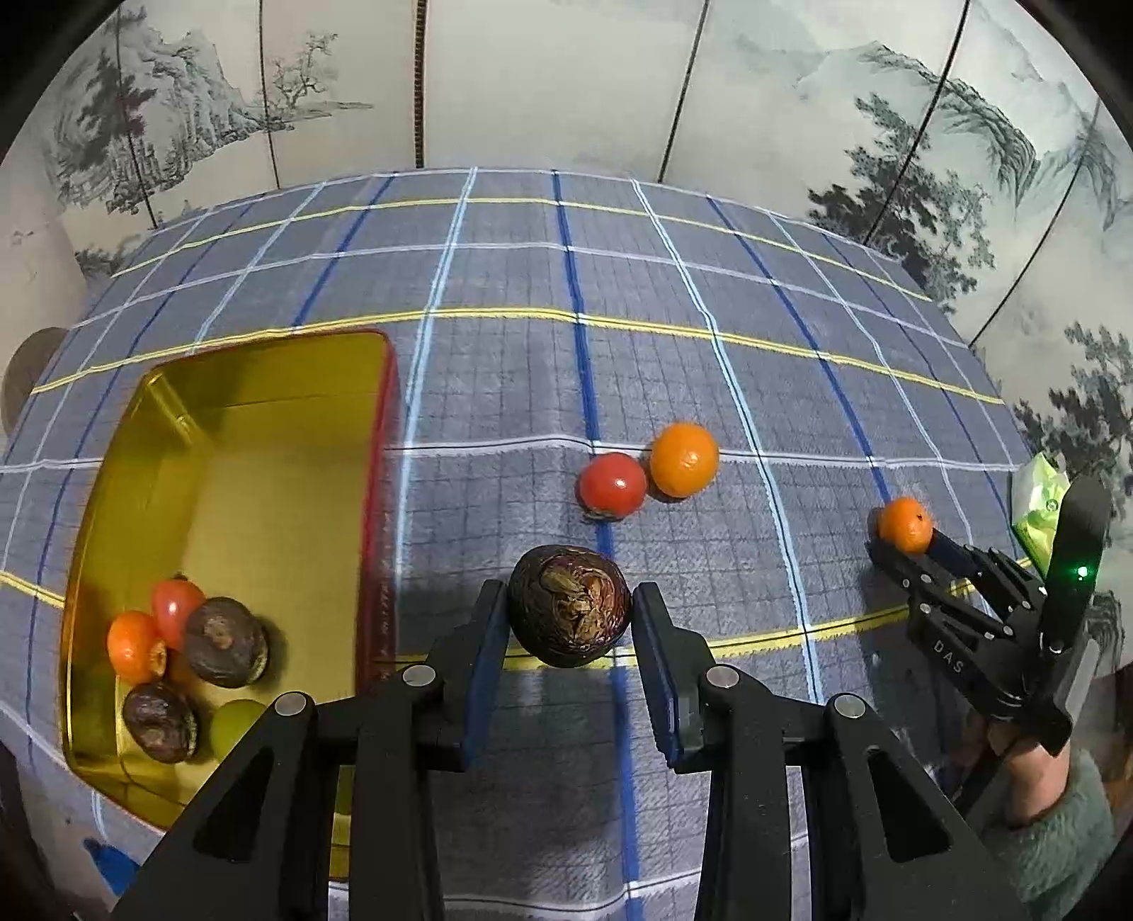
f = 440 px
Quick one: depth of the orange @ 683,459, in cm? Roughly 20.0 cm.
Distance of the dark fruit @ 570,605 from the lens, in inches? 4.3 in.
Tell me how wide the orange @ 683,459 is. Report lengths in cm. Close to 3.5 cm.
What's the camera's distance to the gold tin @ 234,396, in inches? It's 8.1 in away.
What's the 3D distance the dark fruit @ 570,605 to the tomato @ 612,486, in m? Close to 0.090 m.
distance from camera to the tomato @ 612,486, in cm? It's roughly 19.1 cm from the lens.
